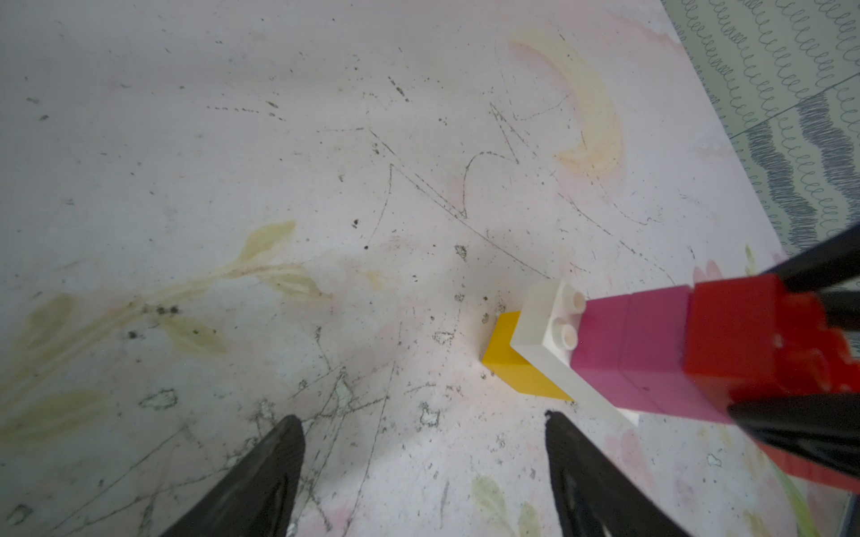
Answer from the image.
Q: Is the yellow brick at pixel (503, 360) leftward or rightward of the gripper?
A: Right
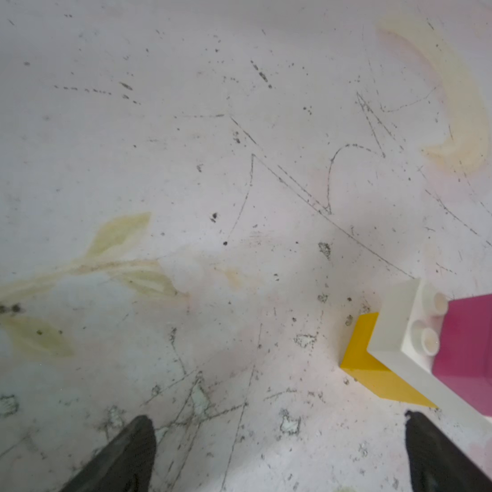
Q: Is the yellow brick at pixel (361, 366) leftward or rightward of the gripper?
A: Right
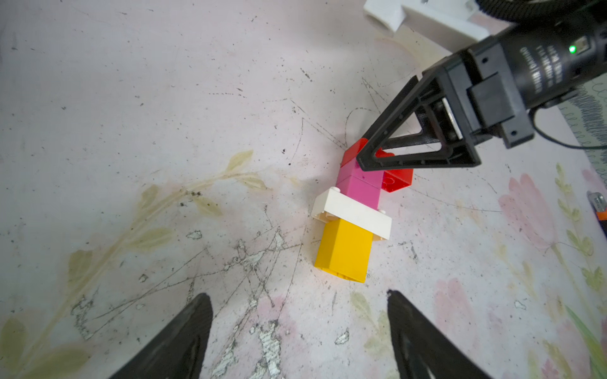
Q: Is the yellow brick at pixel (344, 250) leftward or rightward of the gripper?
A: Right
